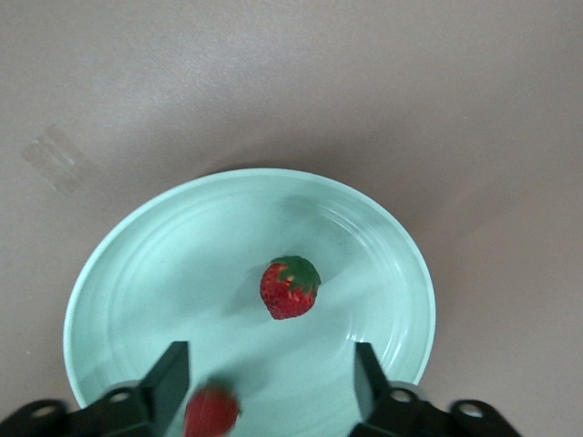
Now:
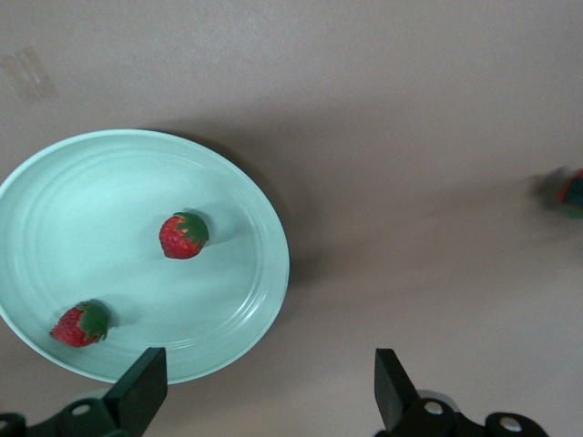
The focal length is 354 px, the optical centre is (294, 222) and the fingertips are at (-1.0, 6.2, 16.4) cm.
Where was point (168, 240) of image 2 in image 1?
[274, 297]
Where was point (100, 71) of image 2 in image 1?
[136, 124]
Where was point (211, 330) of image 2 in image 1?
[351, 386]
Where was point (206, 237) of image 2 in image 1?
[317, 279]
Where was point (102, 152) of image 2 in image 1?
[168, 219]
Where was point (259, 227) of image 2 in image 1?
[373, 245]
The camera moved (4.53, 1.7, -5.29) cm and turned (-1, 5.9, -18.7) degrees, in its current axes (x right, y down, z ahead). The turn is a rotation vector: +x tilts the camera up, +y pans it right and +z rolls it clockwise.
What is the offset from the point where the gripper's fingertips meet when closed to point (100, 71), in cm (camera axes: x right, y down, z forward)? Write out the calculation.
Match in image 1: (136, 124)
Lens distortion: small
Without the rotation = (136, 124) rotated by (1, -5.9, 18.7) degrees = (134, 58)
Shift in x = 134 - 100 = 34 px
Pixels from centre = 134 - 294 = -160 px
Depth = (focal length * move right - pixels from centre * move ahead) / shift = (354 * 4.53 - (-160) * (-5.29)) / 34 = (1603.62 - 846.4) / 34 = 757.22 / 34 = 22.3 cm
Right of the camera: about -12.4 cm
Down from the camera: about -9.6 cm
From the fingertips = (right, down, depth) - fingertips = (-12.4, -9.6, 22.3) - (-1.0, 6.2, 16.4) = (-11.4, -15.8, 5.9) cm
Between the fingers? no
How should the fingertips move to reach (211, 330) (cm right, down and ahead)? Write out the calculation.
Match in image 1: (351, 386)
Lens distortion: small
Without the rotation = (351, 386) rotated by (1, -5.9, 18.7) degrees = (261, 382)
Shift in y = 382 - 330 = 52 px
Pixels from centre = 382 - 222 = 160 px
Depth = (focal length * move down - pixels from centre * move ahead) / shift = (354 * 1.7 - 160 * (-5.29)) / 52 = (601.8 - (-846.4)) / 52 = 1448.2 / 52 = 27.9 cm
Right of the camera = (x - centre x) * depth / focal length = (211 - 294) * 27.9 / 354 = -6.5 cm
Down from the camera = (y - centre y) * depth / focal length = (330 - 222) * 27.9 / 354 = 8.5 cm
From the fingertips = (right, down, depth) - fingertips = (-6.5, 8.5, 27.9) - (-1.0, 6.2, 16.4) = (-5.5, 2.3, 11.5) cm
Between the fingers? no
